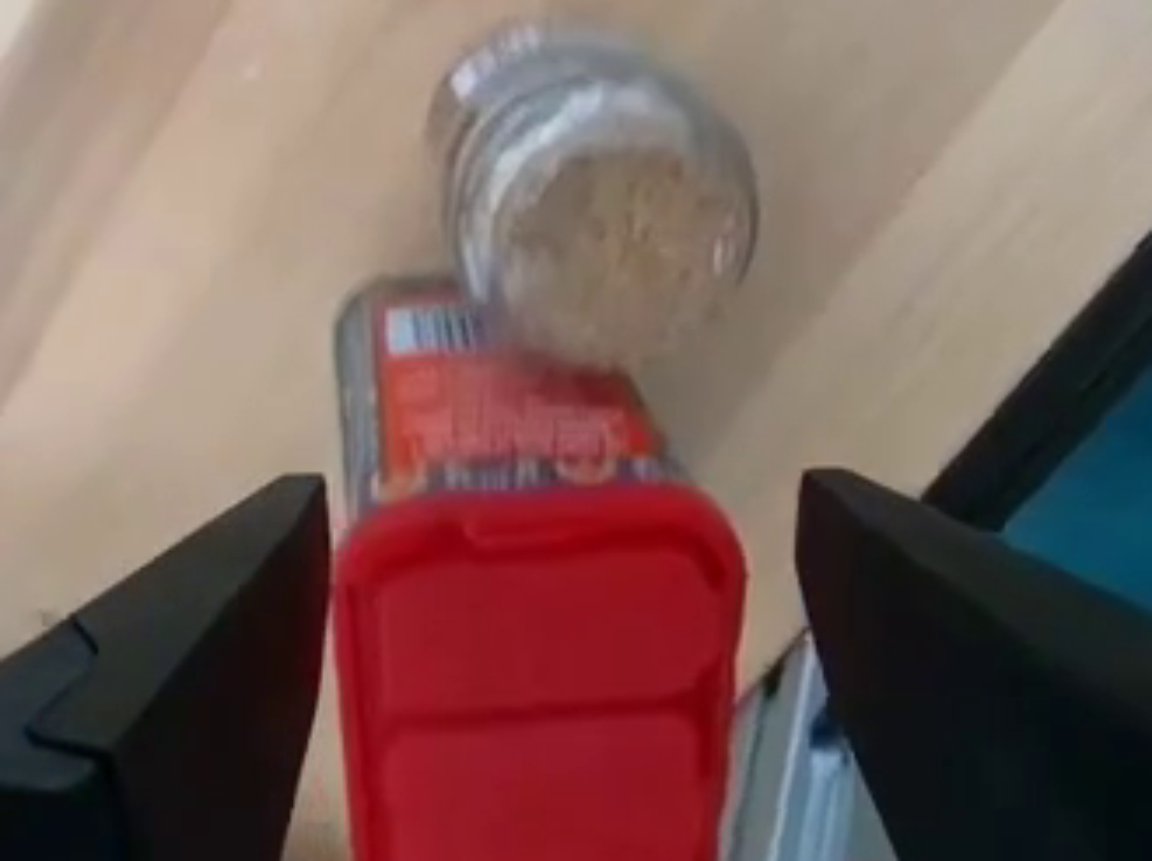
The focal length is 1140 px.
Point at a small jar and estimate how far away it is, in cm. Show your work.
Location: (600, 208)
Edges: (476, 300), (687, 89)
Apparent size = sqrt((687 - 476)**2 + (300 - 89)**2) = 298 px
Actual size ~ 3.6 cm
Distance from the camera = focal length * actual size / apparent size = 1140 * 3.6 / 298 = 13.8 cm
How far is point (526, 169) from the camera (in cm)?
13.5
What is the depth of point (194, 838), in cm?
7.1
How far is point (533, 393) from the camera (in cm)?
14.9
